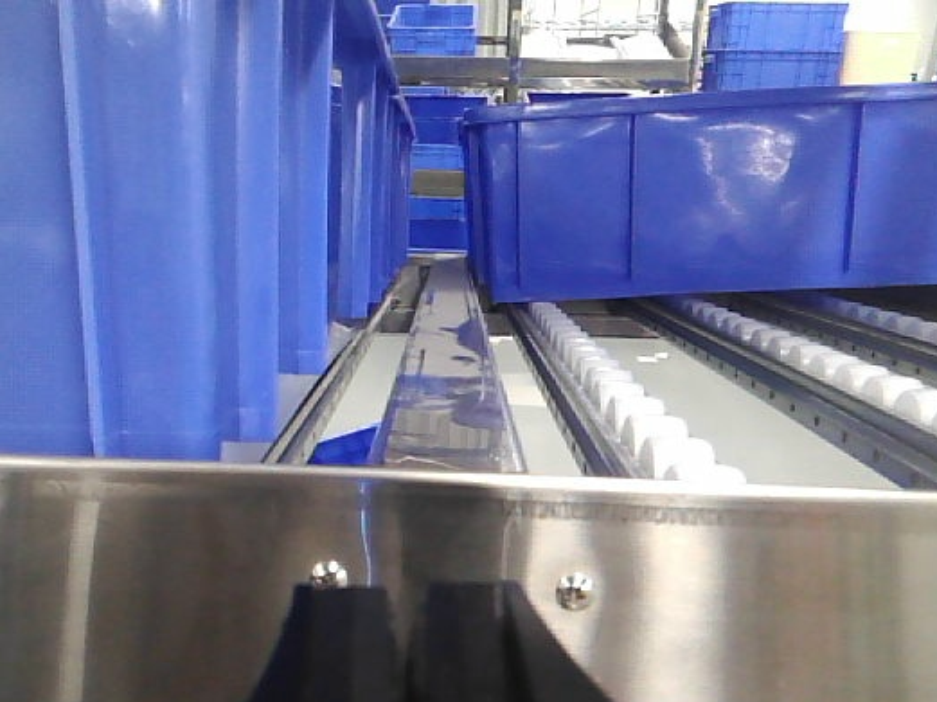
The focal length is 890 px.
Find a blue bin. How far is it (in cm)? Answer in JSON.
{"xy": [819, 188], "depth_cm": 77.8}
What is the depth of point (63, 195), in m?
0.198
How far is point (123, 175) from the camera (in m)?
0.198
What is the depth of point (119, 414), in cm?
21.4
